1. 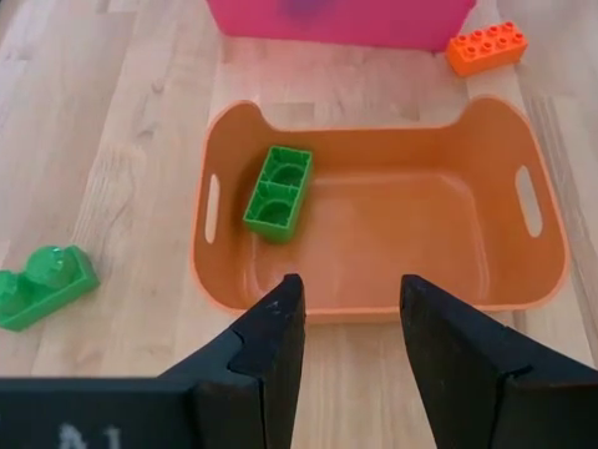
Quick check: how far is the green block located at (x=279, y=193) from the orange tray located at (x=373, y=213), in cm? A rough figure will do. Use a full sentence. The orange tray located at (x=373, y=213) lies at a distance from the green block located at (x=279, y=193) of about 8 cm.
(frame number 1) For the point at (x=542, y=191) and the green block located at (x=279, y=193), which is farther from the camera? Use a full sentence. Between the green block located at (x=279, y=193) and the point at (x=542, y=191), the one that lies farther from the camera is the green block located at (x=279, y=193).
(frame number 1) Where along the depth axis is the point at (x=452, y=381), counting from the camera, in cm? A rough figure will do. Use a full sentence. Measured from the camera, the point at (x=452, y=381) is 7 cm away.
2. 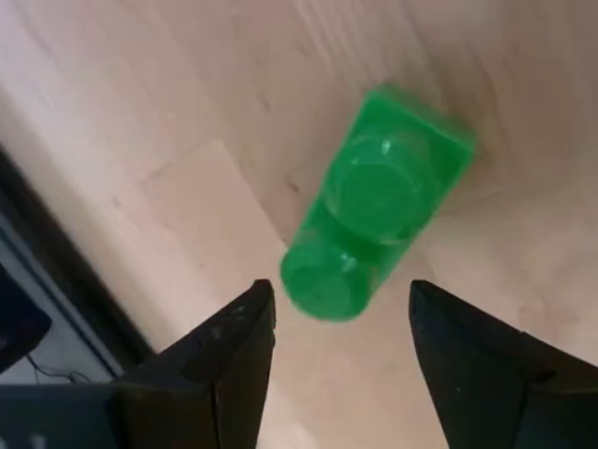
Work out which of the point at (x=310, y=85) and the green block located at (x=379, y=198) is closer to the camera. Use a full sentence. In the depth comparison of the point at (x=310, y=85) and the green block located at (x=379, y=198), the closer one is the green block located at (x=379, y=198).
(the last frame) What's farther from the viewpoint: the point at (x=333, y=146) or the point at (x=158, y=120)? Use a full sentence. Measured from the camera, the farther of the point at (x=333, y=146) and the point at (x=158, y=120) is the point at (x=158, y=120).
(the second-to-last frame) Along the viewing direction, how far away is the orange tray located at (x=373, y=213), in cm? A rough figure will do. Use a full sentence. The range from the camera to the orange tray located at (x=373, y=213) is 31 cm.
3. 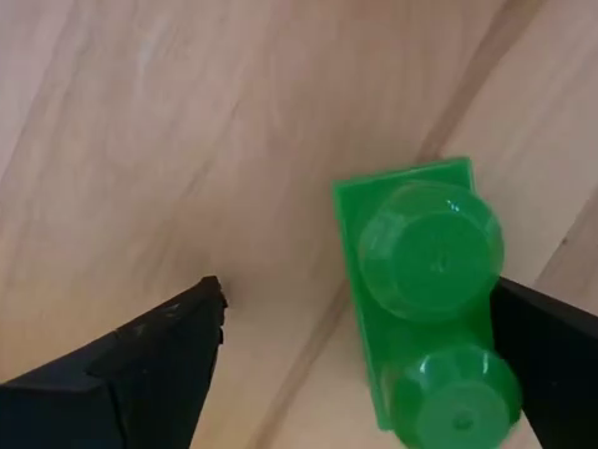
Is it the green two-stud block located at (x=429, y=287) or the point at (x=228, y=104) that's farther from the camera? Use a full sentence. As for the green two-stud block located at (x=429, y=287) and the point at (x=228, y=104), the farther away is the point at (x=228, y=104).
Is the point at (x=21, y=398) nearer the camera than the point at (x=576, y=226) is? yes
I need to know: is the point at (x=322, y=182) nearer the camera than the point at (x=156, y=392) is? no
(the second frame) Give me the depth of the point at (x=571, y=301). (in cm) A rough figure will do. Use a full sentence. The camera sees the point at (x=571, y=301) at a depth of 11 cm.
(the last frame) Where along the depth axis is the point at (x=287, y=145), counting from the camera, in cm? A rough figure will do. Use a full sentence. Seen from the camera, the point at (x=287, y=145) lies at a depth of 10 cm.
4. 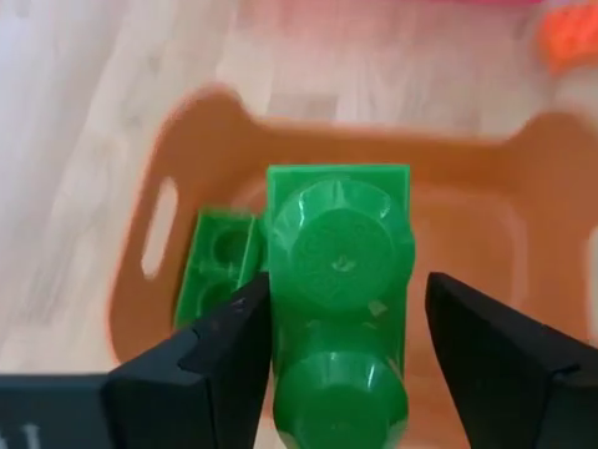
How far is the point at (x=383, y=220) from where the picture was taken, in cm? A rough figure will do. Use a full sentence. Seen from the camera, the point at (x=383, y=220) lies at a depth of 8 cm.
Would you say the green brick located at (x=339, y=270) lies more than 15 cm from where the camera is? no
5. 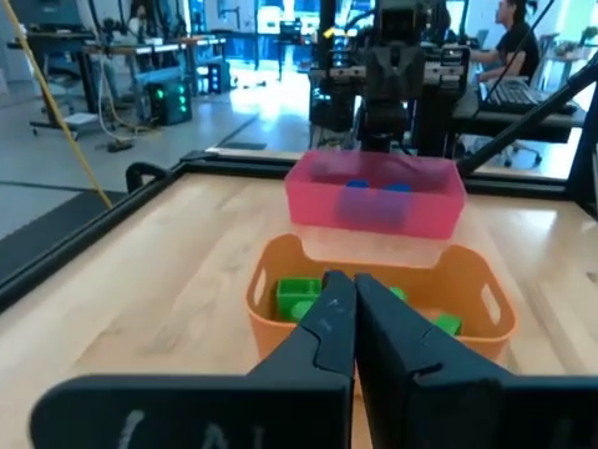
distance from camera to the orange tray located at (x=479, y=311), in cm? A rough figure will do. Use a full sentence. The distance between the lens and the orange tray located at (x=479, y=311) is 35 cm.
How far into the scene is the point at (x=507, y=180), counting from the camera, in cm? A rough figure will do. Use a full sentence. Relative to the camera, the point at (x=507, y=180) sits at a depth of 72 cm.
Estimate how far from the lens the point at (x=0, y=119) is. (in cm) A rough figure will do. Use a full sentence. The point at (x=0, y=119) appears at a camera distance of 472 cm.
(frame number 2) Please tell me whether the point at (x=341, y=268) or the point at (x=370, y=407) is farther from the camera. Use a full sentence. Looking at the point at (x=341, y=268) and the point at (x=370, y=407), the one further back is the point at (x=370, y=407).
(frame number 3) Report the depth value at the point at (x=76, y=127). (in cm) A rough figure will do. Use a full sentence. The estimated depth of the point at (x=76, y=127) from the camera is 11 cm.
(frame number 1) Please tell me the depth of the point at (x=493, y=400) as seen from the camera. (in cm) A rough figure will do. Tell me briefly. The depth of the point at (x=493, y=400) is 6 cm.
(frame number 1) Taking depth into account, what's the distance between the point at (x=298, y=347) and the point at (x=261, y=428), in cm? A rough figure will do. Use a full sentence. The distance from the point at (x=298, y=347) to the point at (x=261, y=428) is 3 cm.
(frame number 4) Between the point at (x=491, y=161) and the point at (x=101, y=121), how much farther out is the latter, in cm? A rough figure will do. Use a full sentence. Compared with the point at (x=491, y=161), the point at (x=101, y=121) is farther from the lens by 10 cm.
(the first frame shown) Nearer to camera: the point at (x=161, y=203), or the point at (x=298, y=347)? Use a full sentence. Between the point at (x=161, y=203) and the point at (x=298, y=347), the one more in the foreground is the point at (x=298, y=347).
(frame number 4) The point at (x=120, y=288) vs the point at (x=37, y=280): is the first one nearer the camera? yes
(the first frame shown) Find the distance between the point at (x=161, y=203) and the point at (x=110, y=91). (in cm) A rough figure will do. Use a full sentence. The straight-line distance between the point at (x=161, y=203) and the point at (x=110, y=91) is 14 cm.
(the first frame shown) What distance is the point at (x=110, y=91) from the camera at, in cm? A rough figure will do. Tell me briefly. The scene depth at the point at (x=110, y=91) is 38 cm.
